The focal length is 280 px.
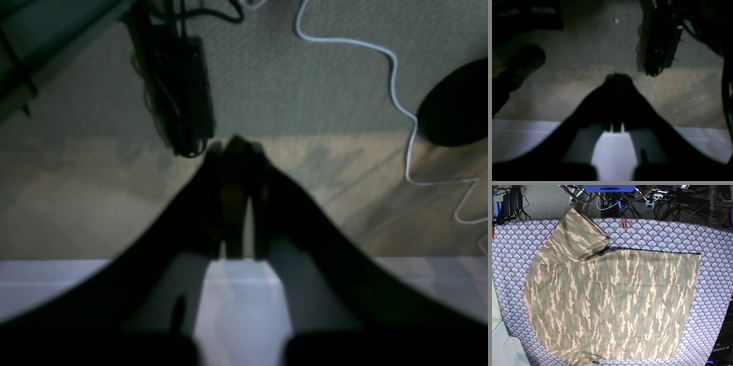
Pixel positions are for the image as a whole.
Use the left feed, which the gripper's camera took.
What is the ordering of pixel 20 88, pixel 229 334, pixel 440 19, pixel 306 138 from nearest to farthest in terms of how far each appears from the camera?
pixel 20 88
pixel 440 19
pixel 306 138
pixel 229 334

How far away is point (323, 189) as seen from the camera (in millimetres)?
865

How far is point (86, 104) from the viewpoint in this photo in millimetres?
647

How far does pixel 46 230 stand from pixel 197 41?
0.881 m

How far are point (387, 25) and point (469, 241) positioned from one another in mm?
1061

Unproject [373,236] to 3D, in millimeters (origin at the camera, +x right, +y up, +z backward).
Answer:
(507, -207, -1081)

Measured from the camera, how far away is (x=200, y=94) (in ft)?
1.866

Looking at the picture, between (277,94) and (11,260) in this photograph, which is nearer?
(277,94)

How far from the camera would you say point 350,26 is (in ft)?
1.752

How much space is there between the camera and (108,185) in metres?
0.841

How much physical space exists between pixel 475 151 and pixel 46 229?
1405mm

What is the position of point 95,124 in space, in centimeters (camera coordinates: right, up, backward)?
(-36.4, 14.5, -68.6)

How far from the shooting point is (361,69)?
1.956 feet

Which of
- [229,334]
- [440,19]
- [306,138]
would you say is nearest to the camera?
[440,19]

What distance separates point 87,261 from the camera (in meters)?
1.152

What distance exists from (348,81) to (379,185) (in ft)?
1.306

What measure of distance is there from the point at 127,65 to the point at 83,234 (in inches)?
27.24

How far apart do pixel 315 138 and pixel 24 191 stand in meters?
0.877

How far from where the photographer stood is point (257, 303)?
3.727 ft

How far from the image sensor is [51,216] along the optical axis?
938 mm

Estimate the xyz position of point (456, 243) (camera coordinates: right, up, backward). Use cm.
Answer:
(89.1, -25.5, -115.8)

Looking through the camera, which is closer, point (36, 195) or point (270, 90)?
point (270, 90)

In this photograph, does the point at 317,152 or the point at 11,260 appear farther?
the point at 11,260
